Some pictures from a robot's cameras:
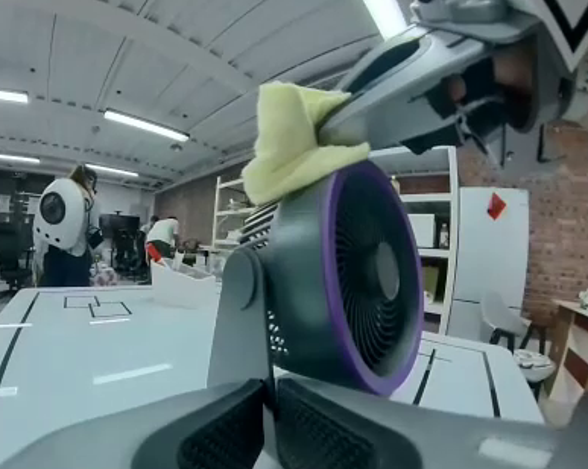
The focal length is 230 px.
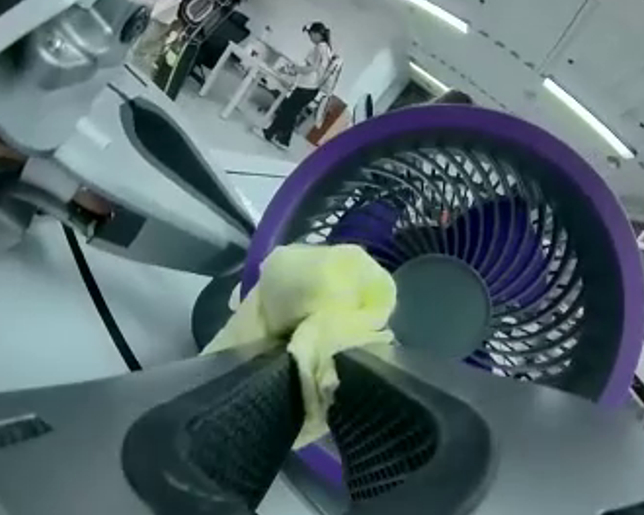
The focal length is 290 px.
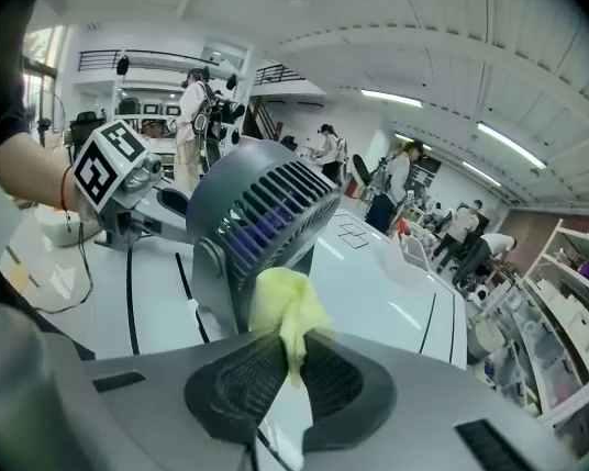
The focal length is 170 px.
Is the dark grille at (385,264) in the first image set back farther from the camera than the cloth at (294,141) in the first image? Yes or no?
Yes
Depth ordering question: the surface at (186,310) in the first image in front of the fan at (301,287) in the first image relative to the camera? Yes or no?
No
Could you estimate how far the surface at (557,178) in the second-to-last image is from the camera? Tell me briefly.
It's about 0.09 m away.
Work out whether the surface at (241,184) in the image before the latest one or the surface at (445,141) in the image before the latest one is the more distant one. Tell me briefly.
the surface at (241,184) in the image before the latest one
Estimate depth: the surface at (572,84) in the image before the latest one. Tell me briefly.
I'd estimate 2.41 m.
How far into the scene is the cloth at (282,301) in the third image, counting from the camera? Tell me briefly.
Depth: 0.09 m.
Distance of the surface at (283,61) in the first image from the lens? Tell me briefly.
The depth is 2.23 m.
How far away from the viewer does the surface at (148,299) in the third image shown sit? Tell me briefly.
Maybe 0.17 m.
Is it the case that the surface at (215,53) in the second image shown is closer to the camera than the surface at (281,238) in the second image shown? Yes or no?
No
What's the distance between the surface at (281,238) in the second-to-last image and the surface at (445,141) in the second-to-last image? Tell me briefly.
They're about 0.08 m apart.
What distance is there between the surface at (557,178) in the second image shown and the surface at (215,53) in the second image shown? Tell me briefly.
Just about 4.07 m.
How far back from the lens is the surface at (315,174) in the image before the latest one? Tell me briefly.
It's 0.12 m away.
